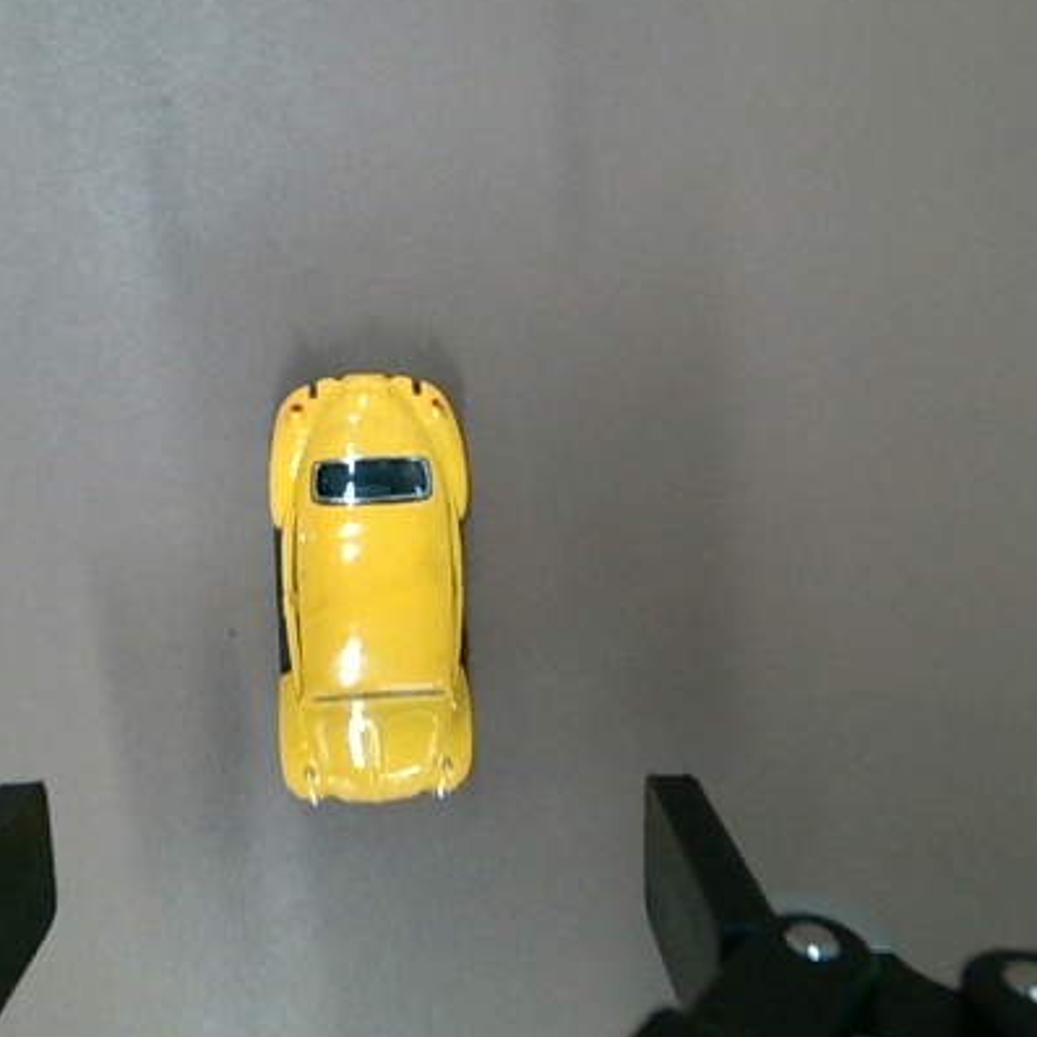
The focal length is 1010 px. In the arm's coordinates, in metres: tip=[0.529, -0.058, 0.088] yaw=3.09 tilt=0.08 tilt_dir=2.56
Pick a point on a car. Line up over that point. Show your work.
Car: at (368, 624)
Spot straight below the gripper: (348, 654)
Gap right in the picture ≈ 0.005 m
Gap up in the picture ≈ 0.006 m
Picture right, in the arm's axes = (cos(yaw), sin(yaw)) = (cos(3.09), sin(3.09)) = (-0.999, 0.052)
Picture up, in the arm's axes = (-sin(yaw), cos(yaw)) = (-0.052, -0.999)
Move = gap right × picture right + gap up × picture up = 0.005 × (-0.999, 0.052) + 0.006 × (-0.052, -0.999) = (-0.005, -0.006) m
Target = tip + move = (0.529, -0.058) + (-0.005, -0.006) = (0.524, -0.064) m
Length of the move = √((-0.005)² + (-0.006)²) = 0.008 m
Lined up to begin with (within 0.02 m)? 0.008 < 0.02, so yes
